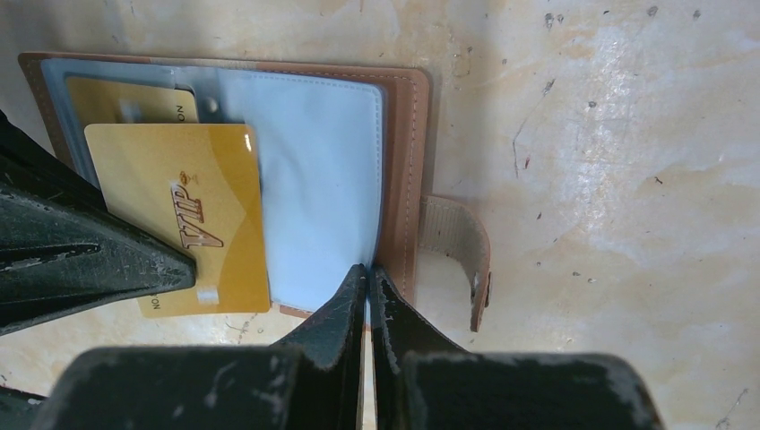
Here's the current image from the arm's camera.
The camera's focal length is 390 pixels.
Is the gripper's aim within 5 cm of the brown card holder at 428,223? yes
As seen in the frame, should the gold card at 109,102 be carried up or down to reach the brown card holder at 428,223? down
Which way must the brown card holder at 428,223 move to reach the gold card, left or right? left
